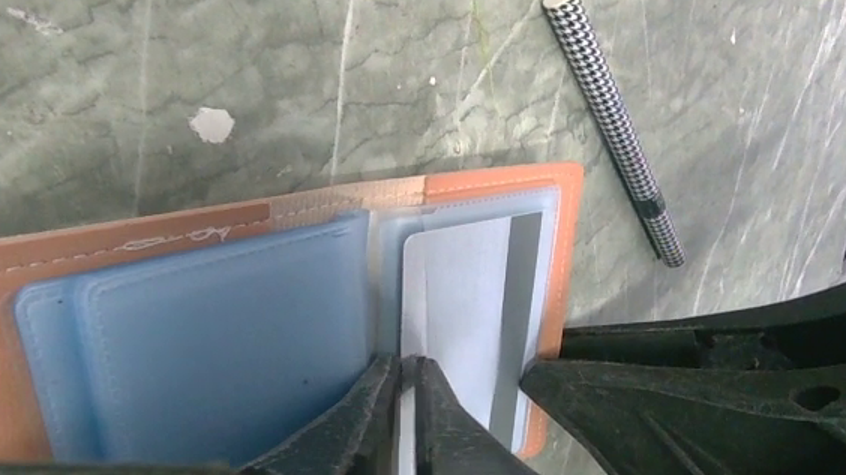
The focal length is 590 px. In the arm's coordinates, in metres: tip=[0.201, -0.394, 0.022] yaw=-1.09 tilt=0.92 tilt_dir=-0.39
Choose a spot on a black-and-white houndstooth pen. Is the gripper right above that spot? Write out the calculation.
Black-and-white houndstooth pen: pixel (561, 2)
Going straight down, the gripper lands at: (402, 360)
Error right in the image ≈ 0.048 m
Error up in the image ≈ 0.090 m
Image right, in the arm's axes = (cos(yaw), sin(yaw)) = (cos(-1.09), sin(-1.09)) = (0.462, -0.887)
Image up, in the arm's axes = (-sin(yaw), cos(yaw)) = (0.887, 0.462)
Move = error right * image right + error up * image up = 0.048 * (0.462, -0.887) + 0.090 * (0.887, 0.462) = (0.102, -0.001) m
Goal = tip + move = (0.201, -0.394) + (0.102, -0.001) = (0.303, -0.395) m
Length of the move = sqrt(0.102^2 + (-0.001)^2) = 0.102 m
Lined up (within 0.02 m)? 0.102 >= 0.02, so no
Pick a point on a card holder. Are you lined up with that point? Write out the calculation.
Card holder: pixel (195, 357)
Going straight down, the gripper lands at: (402, 360)
Error right in the image ≈ -0.056 m
Error up in the image ≈ 0.022 m
Image right, in the arm's axes = (cos(yaw), sin(yaw)) = (cos(-1.09), sin(-1.09)) = (0.462, -0.887)
Image up, in the arm's axes = (-sin(yaw), cos(yaw)) = (0.887, 0.462)
Move = error right * image right + error up * image up = -0.056 * (0.462, -0.887) + 0.022 * (0.887, 0.462) = (-0.006, 0.060) m
Goal = tip + move = (0.201, -0.394) + (-0.006, 0.060) = (0.195, -0.334) m
Length of the move = sqrt((-0.006)^2 + 0.060^2) = 0.060 m
Lined up (within 0.02 m)? 0.060 >= 0.02, so no
